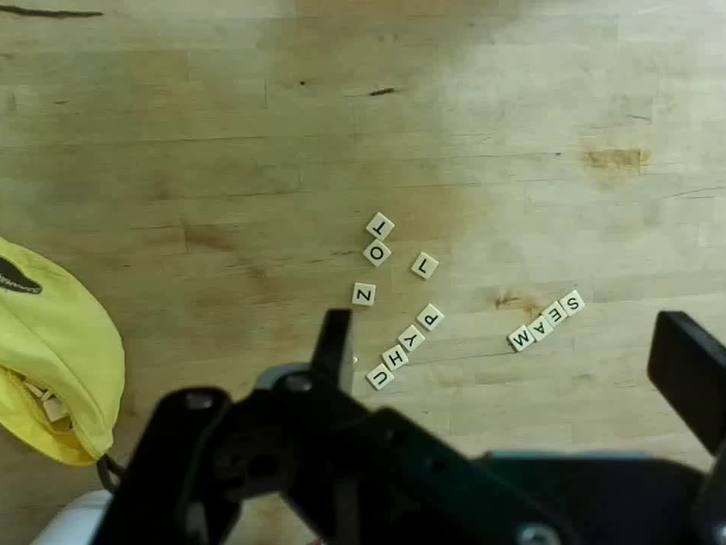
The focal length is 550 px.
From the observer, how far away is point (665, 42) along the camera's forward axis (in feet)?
1.571

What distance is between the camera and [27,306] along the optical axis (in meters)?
0.447

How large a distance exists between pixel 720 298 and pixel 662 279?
2.54 inches

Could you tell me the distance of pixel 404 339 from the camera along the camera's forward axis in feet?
1.648

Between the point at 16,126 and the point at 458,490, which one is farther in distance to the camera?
the point at 16,126

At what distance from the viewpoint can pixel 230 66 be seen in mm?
461

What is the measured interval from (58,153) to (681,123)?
1.764 feet

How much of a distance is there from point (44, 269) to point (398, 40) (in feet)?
1.134

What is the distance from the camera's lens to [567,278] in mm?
506

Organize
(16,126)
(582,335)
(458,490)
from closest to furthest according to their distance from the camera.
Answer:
(458,490) < (16,126) < (582,335)

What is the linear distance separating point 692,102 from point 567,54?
4.96 inches

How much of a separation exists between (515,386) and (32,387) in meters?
0.415

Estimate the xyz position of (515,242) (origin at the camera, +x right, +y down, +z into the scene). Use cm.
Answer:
(13.9, -2.7, 49.8)

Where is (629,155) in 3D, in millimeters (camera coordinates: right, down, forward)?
(242, -106, 492)

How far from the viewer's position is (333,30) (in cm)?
46.2

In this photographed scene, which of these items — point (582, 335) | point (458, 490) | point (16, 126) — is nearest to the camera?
point (458, 490)

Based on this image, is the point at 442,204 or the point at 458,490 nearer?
the point at 458,490

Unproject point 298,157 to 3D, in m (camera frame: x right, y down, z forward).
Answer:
(-0.054, -0.098, 0.475)

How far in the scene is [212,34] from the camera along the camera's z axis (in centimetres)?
45.7

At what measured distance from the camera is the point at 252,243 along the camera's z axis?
0.484m

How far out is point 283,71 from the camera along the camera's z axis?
464 millimetres

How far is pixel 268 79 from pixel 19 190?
221mm
